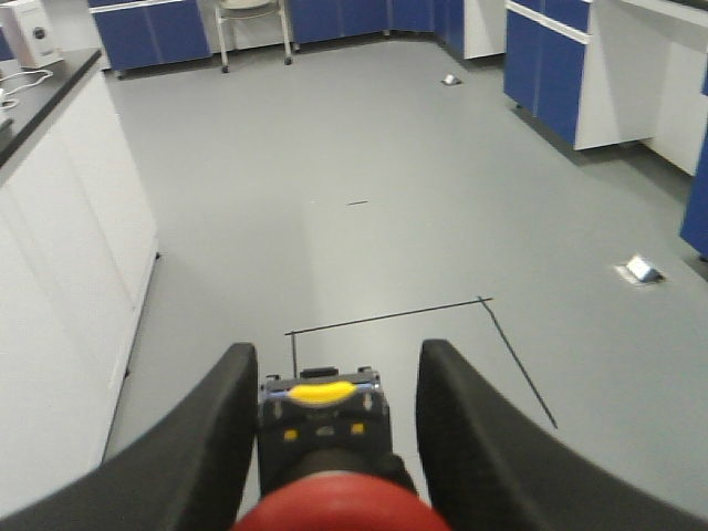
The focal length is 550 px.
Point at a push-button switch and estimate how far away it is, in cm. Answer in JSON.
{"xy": [324, 427], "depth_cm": 10.7}
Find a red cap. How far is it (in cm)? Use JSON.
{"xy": [337, 511], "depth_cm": 8.0}
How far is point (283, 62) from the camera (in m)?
4.30
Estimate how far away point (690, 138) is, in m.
2.11
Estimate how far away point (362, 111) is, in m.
3.19
